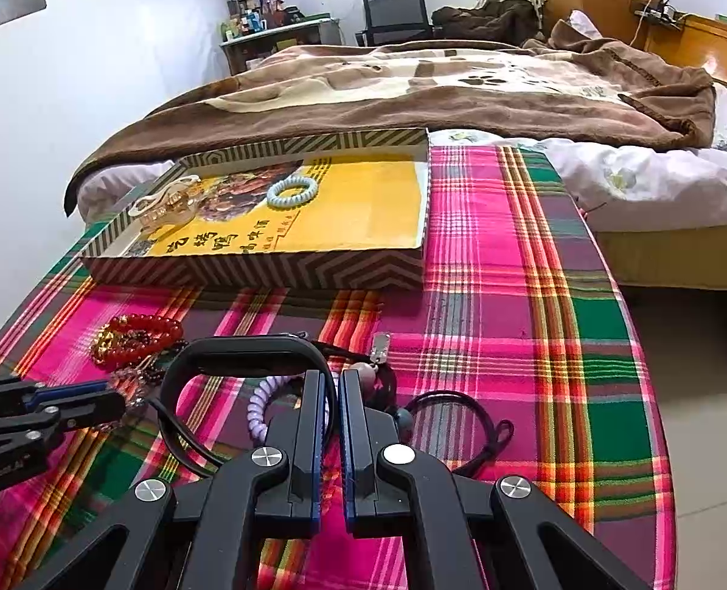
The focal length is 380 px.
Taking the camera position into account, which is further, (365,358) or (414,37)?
(414,37)

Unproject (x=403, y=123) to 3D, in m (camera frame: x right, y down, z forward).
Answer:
(0.076, -0.308, 0.623)

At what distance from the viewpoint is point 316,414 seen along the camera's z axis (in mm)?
95

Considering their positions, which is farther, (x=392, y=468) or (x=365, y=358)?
(x=365, y=358)

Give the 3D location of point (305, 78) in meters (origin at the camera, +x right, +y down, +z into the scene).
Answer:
(-0.149, -0.595, 0.898)

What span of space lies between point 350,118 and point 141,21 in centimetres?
166.6

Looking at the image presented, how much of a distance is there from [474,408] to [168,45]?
231.0 centimetres

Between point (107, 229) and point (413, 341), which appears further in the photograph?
point (107, 229)

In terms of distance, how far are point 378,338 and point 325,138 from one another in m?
0.296

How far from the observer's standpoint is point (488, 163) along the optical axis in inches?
14.91

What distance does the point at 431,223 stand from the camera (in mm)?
306

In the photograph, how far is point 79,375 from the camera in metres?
0.222

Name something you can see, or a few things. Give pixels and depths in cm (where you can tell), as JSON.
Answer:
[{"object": "black cord", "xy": [458, 428]}, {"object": "brown blanket", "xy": [452, 81]}, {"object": "black headband", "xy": [245, 355], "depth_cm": 12.2}]

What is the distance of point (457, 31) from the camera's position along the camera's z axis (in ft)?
5.947

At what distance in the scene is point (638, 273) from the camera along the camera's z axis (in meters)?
0.557

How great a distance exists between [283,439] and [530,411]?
0.457 ft

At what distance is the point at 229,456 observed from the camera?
173 millimetres

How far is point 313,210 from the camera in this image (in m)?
0.338
